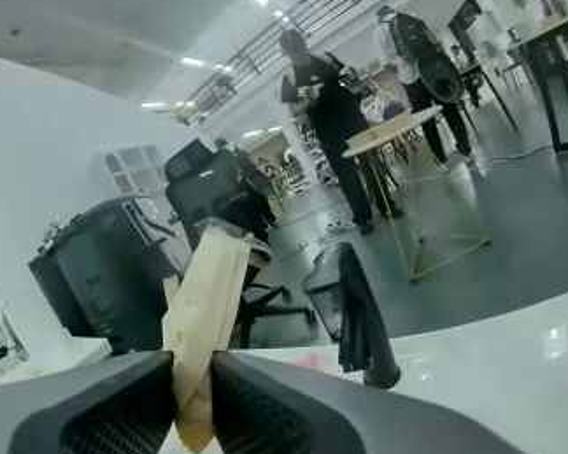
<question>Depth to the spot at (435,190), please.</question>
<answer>233 centimeters</answer>
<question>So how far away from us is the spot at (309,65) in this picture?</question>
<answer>186 centimeters</answer>
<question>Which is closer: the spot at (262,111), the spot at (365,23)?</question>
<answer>the spot at (365,23)</answer>
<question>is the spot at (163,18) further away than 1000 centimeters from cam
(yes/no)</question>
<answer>no</answer>
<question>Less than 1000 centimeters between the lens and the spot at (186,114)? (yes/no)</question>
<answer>yes</answer>
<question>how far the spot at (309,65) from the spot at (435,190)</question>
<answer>148 centimeters</answer>
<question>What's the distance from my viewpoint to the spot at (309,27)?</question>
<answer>530 centimeters</answer>
